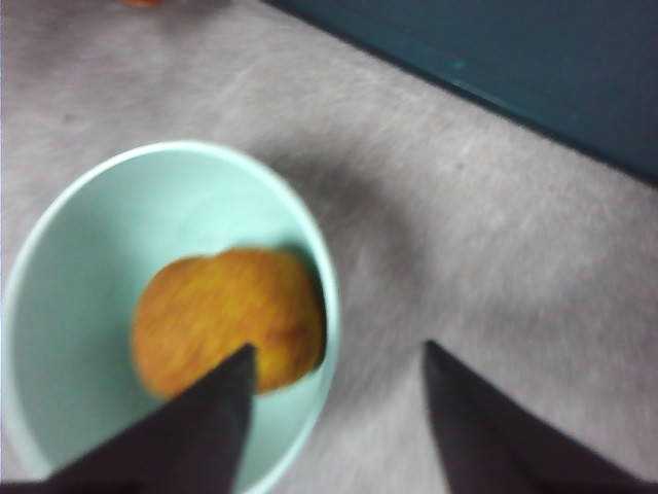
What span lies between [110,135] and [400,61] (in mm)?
145

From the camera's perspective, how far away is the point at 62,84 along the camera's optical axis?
0.243 m

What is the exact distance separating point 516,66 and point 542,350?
0.109m

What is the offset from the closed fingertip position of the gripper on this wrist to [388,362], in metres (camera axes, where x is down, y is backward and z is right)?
(0.016, -0.059, 0.019)

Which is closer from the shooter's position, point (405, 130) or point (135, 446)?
point (135, 446)

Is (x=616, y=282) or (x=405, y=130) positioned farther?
(x=405, y=130)

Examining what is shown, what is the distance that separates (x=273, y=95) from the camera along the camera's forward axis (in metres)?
0.212

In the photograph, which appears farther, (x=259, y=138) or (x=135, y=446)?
(x=259, y=138)

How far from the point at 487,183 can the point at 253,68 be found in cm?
11.9

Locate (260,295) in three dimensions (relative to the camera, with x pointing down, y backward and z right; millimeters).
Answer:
(17, -154, -25)

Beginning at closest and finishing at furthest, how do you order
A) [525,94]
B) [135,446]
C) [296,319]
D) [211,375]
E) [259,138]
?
[135,446] → [211,375] → [296,319] → [525,94] → [259,138]

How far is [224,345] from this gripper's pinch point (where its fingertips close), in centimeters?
4.6

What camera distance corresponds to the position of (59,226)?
0.539 feet

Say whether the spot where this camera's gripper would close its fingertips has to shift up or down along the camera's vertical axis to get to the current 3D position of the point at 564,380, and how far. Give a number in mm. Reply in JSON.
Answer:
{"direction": "down", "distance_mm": 18}

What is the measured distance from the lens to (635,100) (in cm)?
17.0

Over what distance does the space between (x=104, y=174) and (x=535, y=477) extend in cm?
15.4

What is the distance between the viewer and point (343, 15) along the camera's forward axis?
20.4 cm

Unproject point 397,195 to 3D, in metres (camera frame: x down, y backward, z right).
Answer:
(-0.021, -0.191, 0.025)

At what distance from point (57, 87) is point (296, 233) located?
166mm

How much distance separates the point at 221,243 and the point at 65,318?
0.208 ft

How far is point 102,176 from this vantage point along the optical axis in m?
0.161

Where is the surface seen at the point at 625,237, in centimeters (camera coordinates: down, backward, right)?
(-0.3, -16.8, 10.4)

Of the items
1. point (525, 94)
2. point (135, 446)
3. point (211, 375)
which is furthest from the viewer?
point (525, 94)

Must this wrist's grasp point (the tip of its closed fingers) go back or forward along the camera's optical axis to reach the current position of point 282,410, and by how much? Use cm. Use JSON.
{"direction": "forward", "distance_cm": 4.4}

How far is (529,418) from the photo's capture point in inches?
3.24

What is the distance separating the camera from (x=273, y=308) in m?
0.153

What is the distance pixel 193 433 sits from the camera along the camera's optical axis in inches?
3.21
